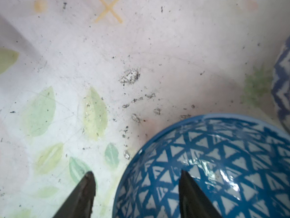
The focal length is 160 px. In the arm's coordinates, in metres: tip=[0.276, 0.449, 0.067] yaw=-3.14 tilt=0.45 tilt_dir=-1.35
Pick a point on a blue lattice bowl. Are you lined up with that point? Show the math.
Blue lattice bowl: at (237, 172)
Where the gripper would land: (140, 145)
Offset right in the picture: about 0.073 m
Offset up in the picture: about -0.010 m
Picture right, in the arm's axes = (cos(yaw), sin(yaw)) = (cos(-3.14), sin(-3.14)) = (-1.000, -0.002)
Picture up, in the arm's axes = (-sin(yaw), cos(yaw)) = (0.002, -1.000)
Move = offset right * picture right + offset up * picture up = 0.073 * (-1.000, -0.002) + (-0.010) * (0.002, -1.000) = (-0.073, 0.010) m
New position = tip + move = (0.276, 0.449) + (-0.073, 0.010) = (0.203, 0.459) m
Distance to move = sqrt((-0.073)^2 + 0.010^2) = 0.074 m
Lined up (within 0.02 m)? 0.074 >= 0.02, so no
